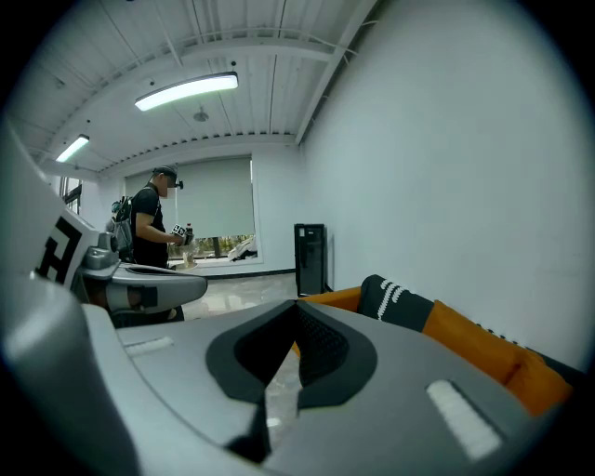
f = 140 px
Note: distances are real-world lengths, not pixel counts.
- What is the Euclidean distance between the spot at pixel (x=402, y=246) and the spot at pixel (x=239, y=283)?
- About 259 centimeters
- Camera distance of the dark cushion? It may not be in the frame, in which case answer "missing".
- About 69 centimeters
